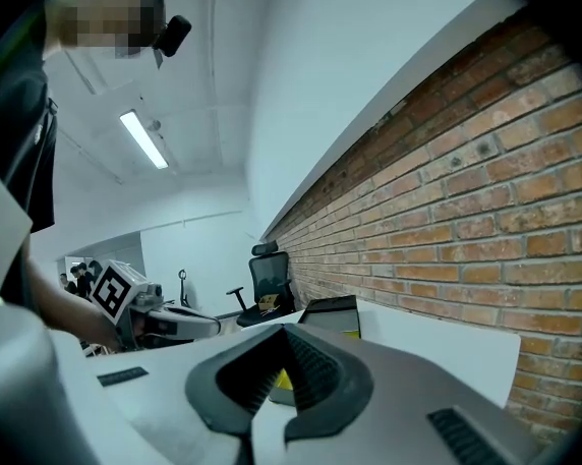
Ranking the spot at pixel 416,148 and the spot at pixel 243,131 by depth, the farther comes out as the spot at pixel 243,131.
Ranking the spot at pixel 328,253 and the spot at pixel 399,258 by depth, the farther comes out as the spot at pixel 328,253.
Ranking the spot at pixel 194,282 and the spot at pixel 236,117 by depth, the farther comes out as the spot at pixel 194,282.
The distance from the spot at pixel 243,131 to the spot at pixel 416,148 is 2.5 m.
Seen from the camera, the spot at pixel 190,260 lies at a depth of 2.6 m.
